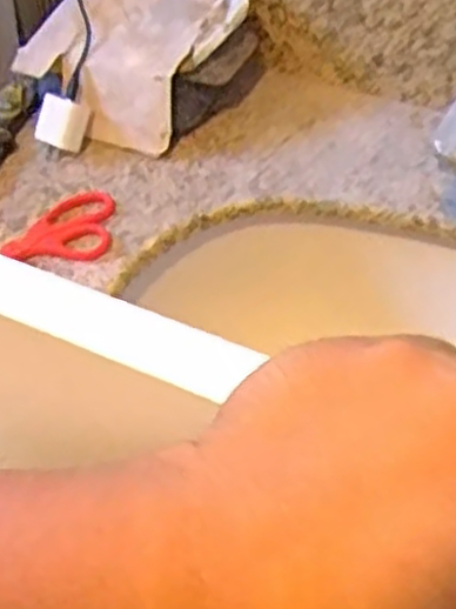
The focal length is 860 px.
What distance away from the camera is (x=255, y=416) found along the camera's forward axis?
0.22 meters

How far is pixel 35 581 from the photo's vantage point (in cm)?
20.9

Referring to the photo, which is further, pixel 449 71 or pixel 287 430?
pixel 449 71

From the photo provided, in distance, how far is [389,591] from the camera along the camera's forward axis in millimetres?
193

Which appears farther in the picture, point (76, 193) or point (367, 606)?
point (76, 193)

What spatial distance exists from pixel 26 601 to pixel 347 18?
0.67 metres

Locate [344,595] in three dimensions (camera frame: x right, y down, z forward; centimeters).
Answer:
(2.6, 6.4, 19.4)

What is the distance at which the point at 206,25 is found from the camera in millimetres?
787

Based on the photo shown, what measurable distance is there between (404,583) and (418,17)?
0.63 m

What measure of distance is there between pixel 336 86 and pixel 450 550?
711mm

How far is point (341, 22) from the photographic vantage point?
0.78 meters

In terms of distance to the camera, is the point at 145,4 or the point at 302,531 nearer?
the point at 302,531

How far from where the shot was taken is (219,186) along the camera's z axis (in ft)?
2.52

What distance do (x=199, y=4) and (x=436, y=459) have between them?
0.70 metres

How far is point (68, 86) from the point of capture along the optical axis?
80.6cm

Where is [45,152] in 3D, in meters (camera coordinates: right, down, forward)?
(-0.172, -0.144, 0.815)

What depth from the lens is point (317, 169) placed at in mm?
772

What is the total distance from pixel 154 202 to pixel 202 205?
4.2cm

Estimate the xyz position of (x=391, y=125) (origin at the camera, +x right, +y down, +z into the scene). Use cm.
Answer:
(15.3, -16.7, 79.6)

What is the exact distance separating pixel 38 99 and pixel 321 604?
705 mm

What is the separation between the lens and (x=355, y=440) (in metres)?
0.21
